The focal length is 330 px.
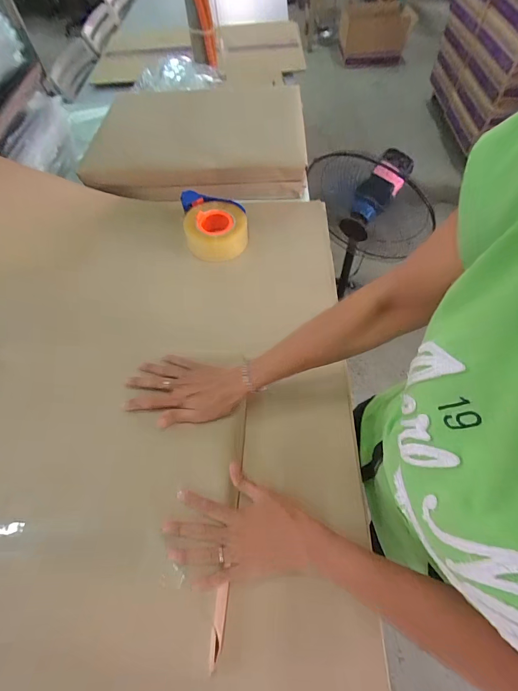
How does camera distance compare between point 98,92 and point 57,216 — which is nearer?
point 57,216

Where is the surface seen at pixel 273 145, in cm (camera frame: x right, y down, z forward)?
(5.5, -74.1, 121.5)

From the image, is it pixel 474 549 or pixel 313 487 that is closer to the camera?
pixel 474 549

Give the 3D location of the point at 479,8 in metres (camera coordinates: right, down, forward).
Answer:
(1.013, -1.550, 1.504)

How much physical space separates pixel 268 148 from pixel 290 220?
0.685 meters

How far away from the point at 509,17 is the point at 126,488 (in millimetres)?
2451

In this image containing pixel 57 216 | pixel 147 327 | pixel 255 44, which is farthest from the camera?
pixel 255 44

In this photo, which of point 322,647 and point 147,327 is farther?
point 147,327

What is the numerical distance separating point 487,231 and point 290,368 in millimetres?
254

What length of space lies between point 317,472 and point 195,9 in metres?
1.135

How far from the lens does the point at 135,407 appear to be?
0.463 metres

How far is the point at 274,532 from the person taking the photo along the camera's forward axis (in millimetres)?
371

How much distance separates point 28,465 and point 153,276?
0.475 metres

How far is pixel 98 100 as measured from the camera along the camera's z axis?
50.51 inches

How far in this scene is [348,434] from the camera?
1.637ft

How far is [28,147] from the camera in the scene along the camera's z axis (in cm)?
69.8

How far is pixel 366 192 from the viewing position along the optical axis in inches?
36.26

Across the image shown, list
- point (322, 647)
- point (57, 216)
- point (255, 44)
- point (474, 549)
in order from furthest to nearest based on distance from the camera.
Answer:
point (255, 44), point (57, 216), point (322, 647), point (474, 549)

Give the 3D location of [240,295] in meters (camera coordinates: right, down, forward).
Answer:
(-0.045, -0.124, 0.809)

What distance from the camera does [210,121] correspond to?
3.545 feet

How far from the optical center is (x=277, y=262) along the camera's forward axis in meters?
0.744

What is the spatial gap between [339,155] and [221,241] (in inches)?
17.45

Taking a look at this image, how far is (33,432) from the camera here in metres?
0.446
